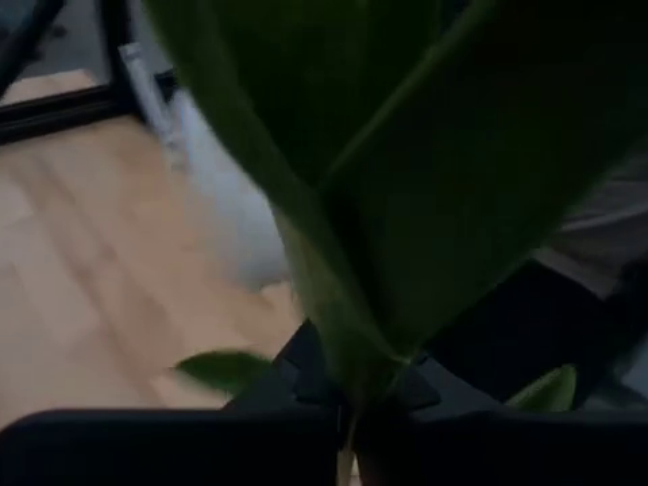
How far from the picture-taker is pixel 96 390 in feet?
1.186

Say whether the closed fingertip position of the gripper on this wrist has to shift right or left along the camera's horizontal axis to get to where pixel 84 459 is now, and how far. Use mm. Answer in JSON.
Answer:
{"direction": "left", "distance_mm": 25}

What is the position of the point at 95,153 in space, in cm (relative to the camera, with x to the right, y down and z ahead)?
(-32.1, -12.6, 59.8)

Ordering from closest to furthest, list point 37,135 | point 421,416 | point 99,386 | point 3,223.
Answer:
point 421,416, point 99,386, point 3,223, point 37,135

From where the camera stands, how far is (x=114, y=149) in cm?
61.1

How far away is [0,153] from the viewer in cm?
56.4

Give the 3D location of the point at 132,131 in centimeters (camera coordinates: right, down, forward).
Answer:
(-29.0, -16.9, 64.9)

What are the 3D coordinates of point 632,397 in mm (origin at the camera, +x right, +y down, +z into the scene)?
(417, 209, 602)

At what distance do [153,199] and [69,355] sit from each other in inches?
9.10

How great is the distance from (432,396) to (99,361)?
0.395 m

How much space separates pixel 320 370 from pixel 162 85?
0.759 m

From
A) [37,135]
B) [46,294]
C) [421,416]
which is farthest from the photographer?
[37,135]

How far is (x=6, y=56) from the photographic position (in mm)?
531

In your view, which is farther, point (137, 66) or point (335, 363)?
point (137, 66)

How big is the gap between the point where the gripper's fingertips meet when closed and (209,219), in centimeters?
45.7

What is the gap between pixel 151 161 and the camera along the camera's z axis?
0.605m

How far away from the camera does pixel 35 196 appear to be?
0.516 meters

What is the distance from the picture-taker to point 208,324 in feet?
1.406

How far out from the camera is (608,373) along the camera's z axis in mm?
637

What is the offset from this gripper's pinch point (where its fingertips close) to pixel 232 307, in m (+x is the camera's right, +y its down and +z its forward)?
(-0.100, 0.046, 0.339)

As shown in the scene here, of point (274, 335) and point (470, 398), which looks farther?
point (274, 335)

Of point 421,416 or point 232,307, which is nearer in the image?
point 421,416

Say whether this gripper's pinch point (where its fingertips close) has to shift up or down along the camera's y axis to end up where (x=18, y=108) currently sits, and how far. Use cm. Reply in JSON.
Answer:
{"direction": "up", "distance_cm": 21.6}

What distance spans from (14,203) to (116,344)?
252 mm

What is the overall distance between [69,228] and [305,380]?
51.3 centimetres

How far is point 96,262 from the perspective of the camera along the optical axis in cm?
45.9

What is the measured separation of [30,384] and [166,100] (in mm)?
488
